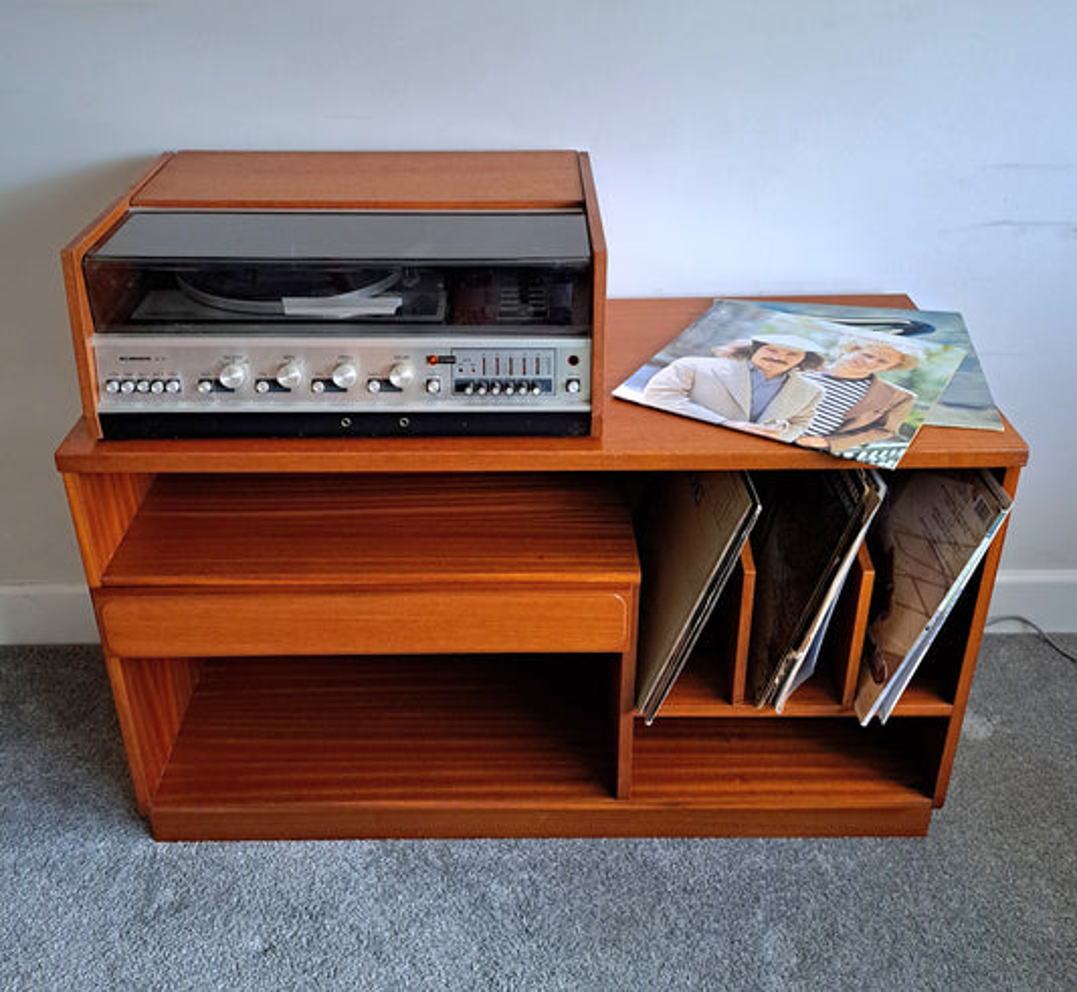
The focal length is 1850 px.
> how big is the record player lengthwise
0.53 meters.
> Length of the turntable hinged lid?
0.49 meters.
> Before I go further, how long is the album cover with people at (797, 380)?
0.32 meters.
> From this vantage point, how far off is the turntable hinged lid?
1.87 meters.
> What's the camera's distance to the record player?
1.84 meters.
